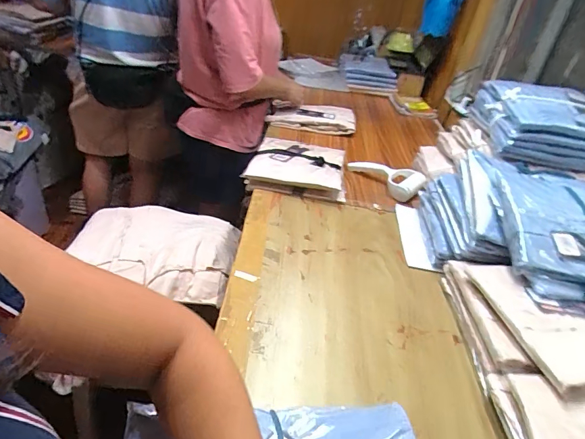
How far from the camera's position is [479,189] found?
67.4 cm

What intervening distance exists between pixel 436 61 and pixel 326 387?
173.5cm

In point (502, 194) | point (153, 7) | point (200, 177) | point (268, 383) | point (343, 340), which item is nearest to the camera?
point (268, 383)

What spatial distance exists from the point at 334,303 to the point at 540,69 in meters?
0.95

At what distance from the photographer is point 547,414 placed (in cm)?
41.9

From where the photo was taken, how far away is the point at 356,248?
0.71 meters

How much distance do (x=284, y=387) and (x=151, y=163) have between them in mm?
1398

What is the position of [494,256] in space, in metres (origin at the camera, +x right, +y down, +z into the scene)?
(0.328, 0.061, 0.627)

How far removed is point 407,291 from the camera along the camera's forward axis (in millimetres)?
646

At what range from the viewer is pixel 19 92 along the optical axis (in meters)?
1.75

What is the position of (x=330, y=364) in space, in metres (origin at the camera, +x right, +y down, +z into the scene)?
(0.050, 0.190, 0.507)

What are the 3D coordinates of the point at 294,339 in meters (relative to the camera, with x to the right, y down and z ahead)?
(0.002, 0.162, 0.524)

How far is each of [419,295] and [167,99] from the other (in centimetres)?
119.0

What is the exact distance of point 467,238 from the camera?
2.083 ft

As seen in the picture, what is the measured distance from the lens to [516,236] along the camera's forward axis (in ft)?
1.90

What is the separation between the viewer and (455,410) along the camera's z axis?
0.47 meters

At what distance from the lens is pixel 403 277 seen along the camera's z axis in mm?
674

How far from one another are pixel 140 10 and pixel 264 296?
116.9 centimetres

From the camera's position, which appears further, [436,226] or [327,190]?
[327,190]

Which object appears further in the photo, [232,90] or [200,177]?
[200,177]

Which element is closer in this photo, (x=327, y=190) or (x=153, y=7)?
(x=327, y=190)

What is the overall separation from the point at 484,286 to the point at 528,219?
12.8cm

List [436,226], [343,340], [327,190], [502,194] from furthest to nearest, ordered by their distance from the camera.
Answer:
[327,190] → [436,226] → [502,194] → [343,340]
